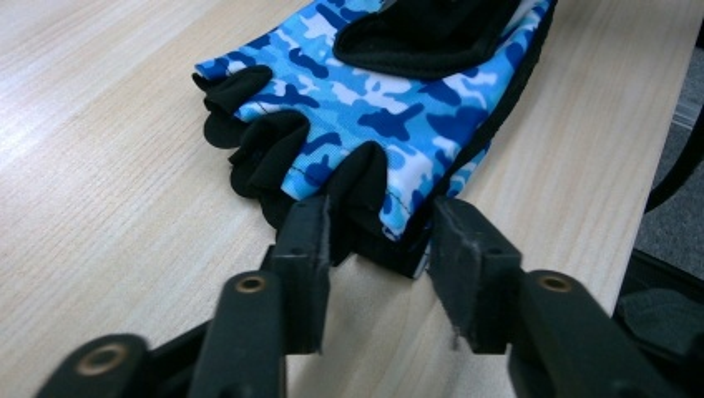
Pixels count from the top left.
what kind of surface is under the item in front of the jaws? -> a light wood-grain tabletop
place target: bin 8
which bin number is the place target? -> bin 8
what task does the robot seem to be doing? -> picking up or placing a glove
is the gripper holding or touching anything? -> The jaws are around the edge of a blue camo fingerless glove, either gripping it or about to.
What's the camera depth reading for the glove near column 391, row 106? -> 0.116 meters
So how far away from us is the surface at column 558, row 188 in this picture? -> 0.126 meters
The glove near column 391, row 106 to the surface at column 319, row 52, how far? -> 0.035 meters
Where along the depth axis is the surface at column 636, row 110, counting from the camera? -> 0.143 meters
